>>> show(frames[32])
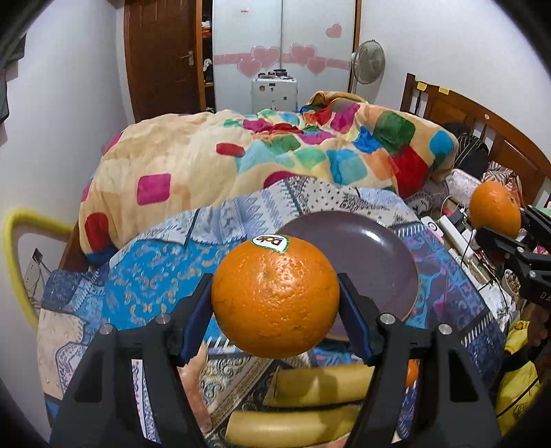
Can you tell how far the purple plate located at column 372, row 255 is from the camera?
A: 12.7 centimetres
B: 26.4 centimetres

B

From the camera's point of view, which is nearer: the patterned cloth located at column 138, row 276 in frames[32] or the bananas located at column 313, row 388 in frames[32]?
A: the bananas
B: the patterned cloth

A

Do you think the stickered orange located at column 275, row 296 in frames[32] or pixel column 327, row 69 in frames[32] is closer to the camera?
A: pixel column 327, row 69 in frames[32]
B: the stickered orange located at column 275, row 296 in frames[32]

B

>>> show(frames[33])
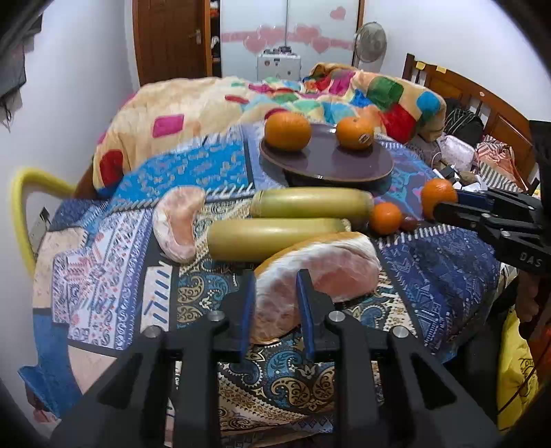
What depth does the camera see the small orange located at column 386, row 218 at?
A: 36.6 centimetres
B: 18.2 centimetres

B

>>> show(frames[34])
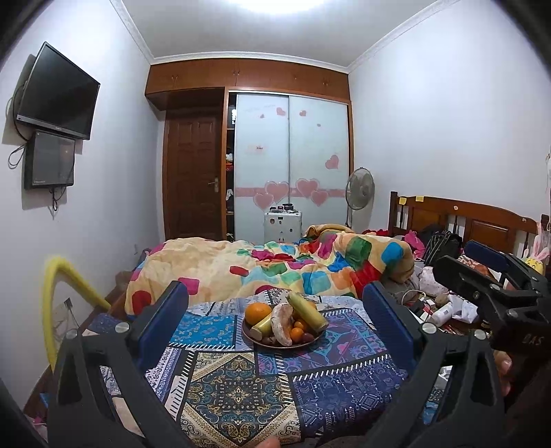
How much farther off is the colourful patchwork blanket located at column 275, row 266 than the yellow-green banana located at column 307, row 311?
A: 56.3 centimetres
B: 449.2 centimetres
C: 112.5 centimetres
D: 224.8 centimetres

A

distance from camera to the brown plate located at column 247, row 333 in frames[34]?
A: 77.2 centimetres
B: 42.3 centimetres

B

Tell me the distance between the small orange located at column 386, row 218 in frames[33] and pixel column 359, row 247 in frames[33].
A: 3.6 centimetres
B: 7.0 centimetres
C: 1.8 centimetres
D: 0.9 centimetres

B

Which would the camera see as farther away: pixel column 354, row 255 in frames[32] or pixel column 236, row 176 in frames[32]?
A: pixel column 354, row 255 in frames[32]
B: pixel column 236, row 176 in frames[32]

B

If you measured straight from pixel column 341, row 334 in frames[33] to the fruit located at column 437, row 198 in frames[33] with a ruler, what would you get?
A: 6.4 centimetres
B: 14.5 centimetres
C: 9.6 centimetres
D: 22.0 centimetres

B

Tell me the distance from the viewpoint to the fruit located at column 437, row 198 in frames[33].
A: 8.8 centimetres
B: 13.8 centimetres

B

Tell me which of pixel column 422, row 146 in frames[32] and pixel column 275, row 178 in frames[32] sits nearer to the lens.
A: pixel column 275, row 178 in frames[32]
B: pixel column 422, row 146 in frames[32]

A

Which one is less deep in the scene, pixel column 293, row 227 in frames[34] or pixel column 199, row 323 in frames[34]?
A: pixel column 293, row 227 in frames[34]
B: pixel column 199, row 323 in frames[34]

B

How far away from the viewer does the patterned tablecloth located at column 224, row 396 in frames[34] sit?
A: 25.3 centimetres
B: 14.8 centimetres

A

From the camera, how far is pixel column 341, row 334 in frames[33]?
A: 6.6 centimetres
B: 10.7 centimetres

A

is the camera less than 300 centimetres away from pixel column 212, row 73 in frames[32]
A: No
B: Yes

B

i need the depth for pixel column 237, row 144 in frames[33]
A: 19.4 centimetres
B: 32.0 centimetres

B

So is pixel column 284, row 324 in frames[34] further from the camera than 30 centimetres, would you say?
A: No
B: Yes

B

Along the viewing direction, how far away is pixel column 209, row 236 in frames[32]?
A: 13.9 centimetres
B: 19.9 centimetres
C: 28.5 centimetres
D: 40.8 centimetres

D

